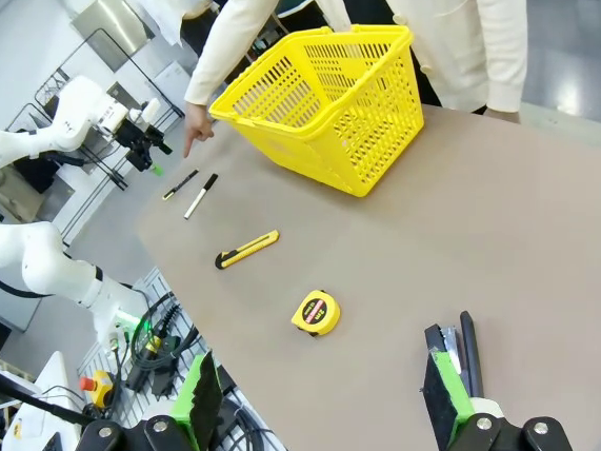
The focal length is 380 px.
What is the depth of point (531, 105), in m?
1.677
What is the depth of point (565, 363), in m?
0.336
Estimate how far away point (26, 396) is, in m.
0.480
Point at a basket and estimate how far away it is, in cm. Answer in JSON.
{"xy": [355, 98], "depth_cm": 48.4}
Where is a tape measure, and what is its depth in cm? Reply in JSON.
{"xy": [318, 314], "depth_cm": 51.6}
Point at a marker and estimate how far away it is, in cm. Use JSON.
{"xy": [213, 179], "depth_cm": 92.6}
